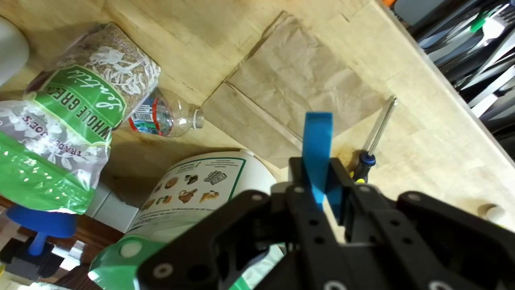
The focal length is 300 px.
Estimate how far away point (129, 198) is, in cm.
64.2
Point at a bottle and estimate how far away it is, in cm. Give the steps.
Position in the image: (169, 117)
Edge pixels: (160, 136), (168, 91)
Apparent size = √((168 − 160)² + (136 − 91)²) = 46 px
Actual size ≈ 6.1 cm
Depth = focal length × actual size ÷ apparent size = 300 × 6.1 ÷ 46 = 39.8 cm
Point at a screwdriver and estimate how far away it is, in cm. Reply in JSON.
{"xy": [376, 141], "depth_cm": 39.3}
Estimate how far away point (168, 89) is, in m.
0.396
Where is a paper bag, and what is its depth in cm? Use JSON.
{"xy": [310, 81], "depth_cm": 35.0}
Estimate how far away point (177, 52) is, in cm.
35.7
